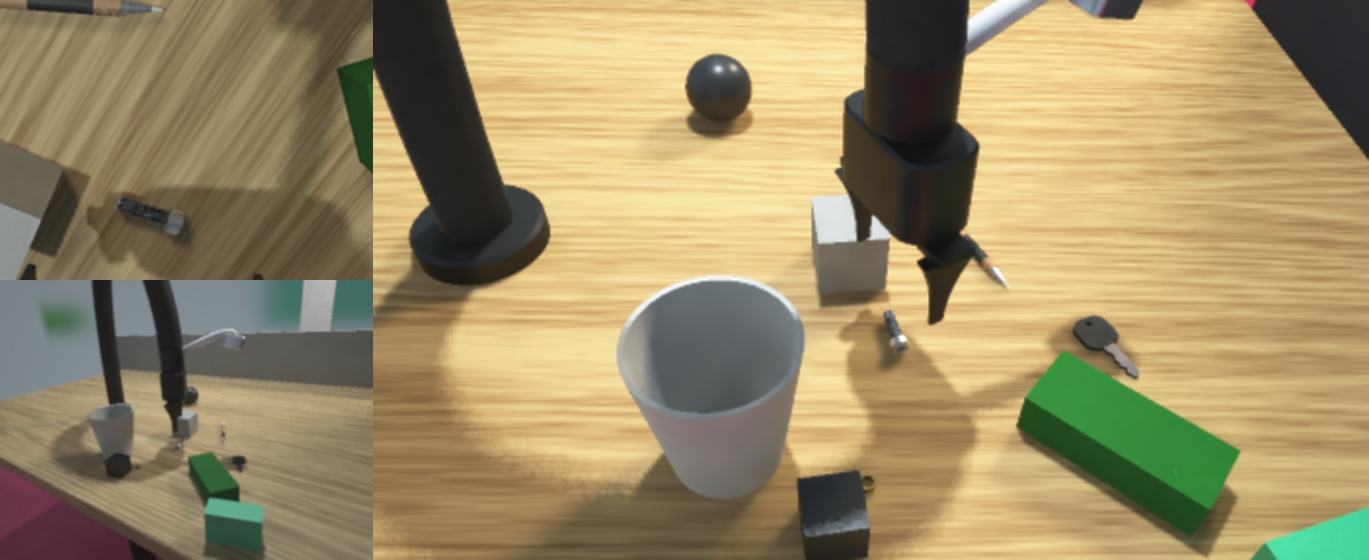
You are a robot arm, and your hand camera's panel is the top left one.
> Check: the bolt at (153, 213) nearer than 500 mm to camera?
yes
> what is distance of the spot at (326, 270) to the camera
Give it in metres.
around 0.25 m
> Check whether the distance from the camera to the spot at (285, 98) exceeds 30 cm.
no
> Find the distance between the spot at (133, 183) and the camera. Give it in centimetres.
around 22 cm
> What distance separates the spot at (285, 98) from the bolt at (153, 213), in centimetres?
around 8 cm
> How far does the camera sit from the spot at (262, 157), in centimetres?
around 22 cm
